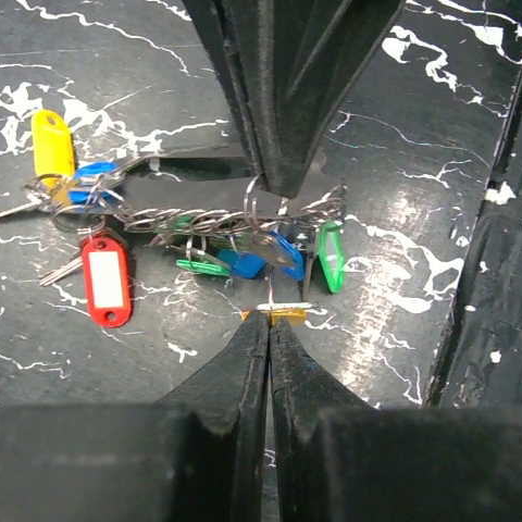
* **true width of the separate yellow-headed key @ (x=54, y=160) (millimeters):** 19
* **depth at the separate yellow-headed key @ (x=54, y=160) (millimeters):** 255
